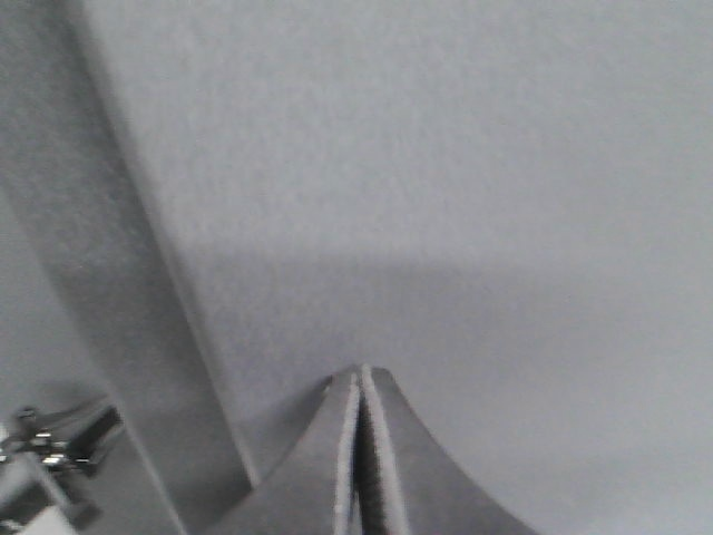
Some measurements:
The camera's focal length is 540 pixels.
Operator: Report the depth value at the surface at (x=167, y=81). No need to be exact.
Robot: roughly 9 cm
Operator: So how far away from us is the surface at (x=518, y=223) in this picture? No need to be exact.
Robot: roughly 12 cm
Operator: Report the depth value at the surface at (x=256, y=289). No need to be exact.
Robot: roughly 11 cm
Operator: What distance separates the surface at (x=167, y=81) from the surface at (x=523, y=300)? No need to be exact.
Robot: roughly 9 cm
